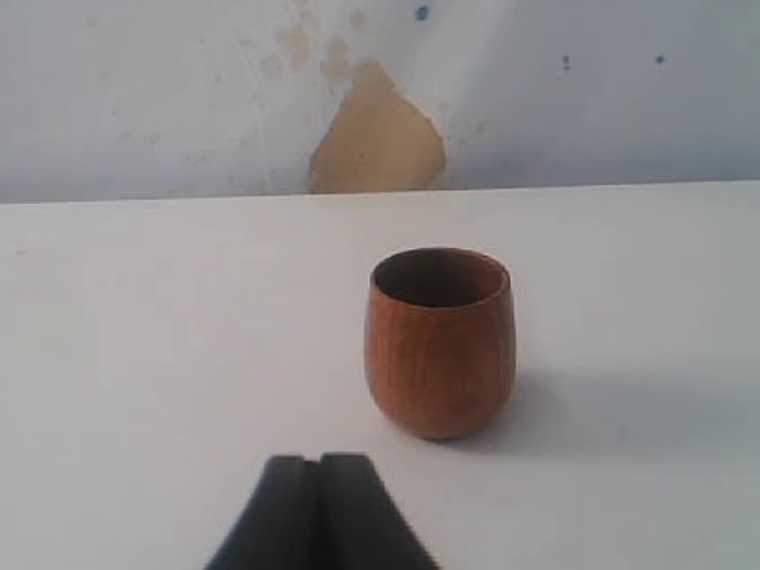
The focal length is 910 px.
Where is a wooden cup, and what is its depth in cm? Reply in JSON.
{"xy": [439, 350], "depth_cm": 40.8}
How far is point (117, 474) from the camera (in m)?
0.43
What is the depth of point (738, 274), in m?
0.59
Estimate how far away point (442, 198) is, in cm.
74.3
